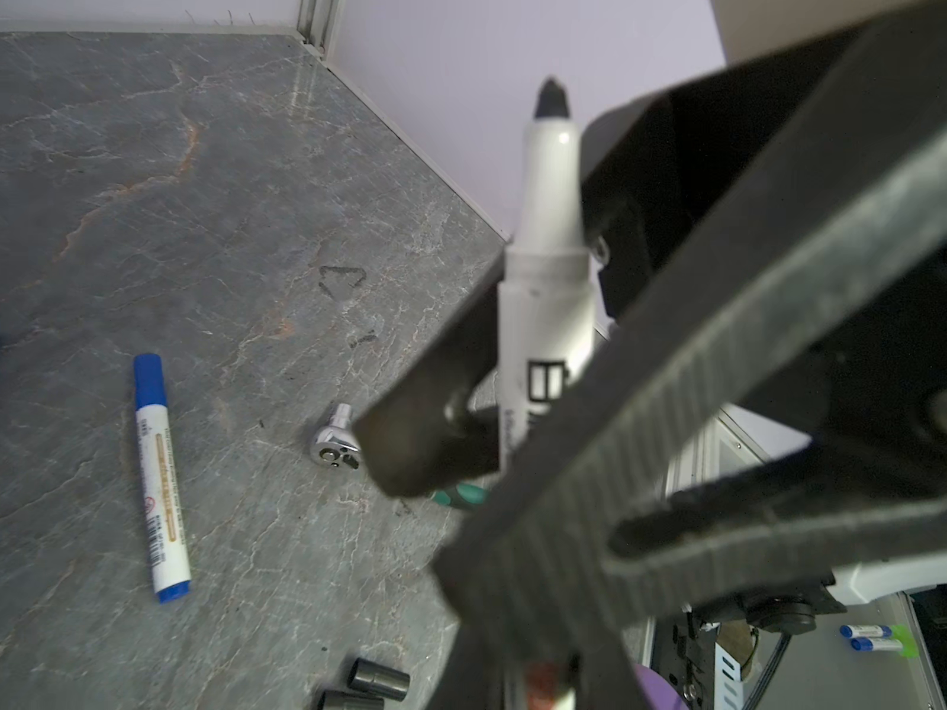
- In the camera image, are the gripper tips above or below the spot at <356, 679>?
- Above.
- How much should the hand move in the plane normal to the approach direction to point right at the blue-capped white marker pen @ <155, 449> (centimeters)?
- 21.0 cm left, then 6.2 cm down.
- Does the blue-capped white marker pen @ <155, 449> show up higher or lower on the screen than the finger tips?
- Higher.
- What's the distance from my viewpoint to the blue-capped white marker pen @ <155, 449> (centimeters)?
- 22.7 cm.
